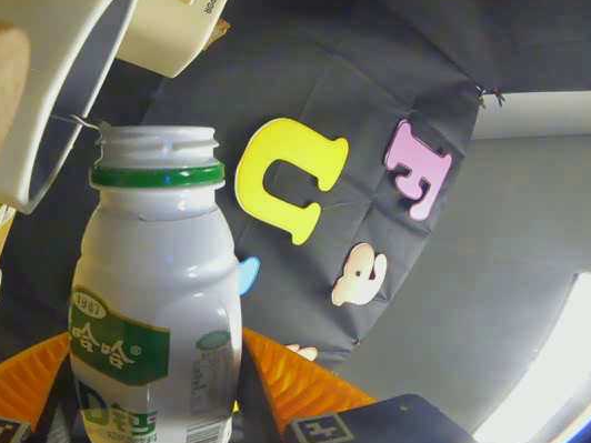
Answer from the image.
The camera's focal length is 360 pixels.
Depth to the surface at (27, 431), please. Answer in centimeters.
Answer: About 5.5 centimeters.
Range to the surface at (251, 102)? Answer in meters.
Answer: Roughly 0.822 meters.
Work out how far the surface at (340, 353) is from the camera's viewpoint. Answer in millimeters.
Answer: The camera is 1244 millimeters from the surface at (340, 353).
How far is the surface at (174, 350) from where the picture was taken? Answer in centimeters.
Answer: Roughly 8.9 centimeters from the viewpoint.
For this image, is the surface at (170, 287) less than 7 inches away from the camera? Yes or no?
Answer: Yes.
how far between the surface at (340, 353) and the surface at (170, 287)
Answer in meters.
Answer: Close to 1.288 meters.
